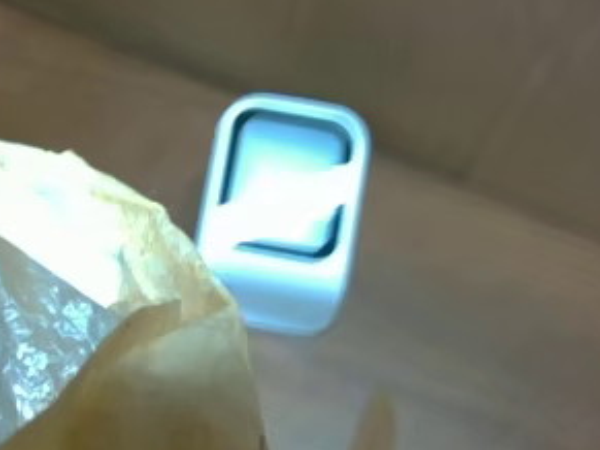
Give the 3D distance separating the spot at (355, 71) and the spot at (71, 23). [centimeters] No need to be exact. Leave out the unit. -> 23
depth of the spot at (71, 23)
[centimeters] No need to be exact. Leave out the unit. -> 52
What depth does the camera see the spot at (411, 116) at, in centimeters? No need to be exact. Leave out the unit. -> 47
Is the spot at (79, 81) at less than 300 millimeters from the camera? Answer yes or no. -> No
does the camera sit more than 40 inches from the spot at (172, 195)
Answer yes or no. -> No
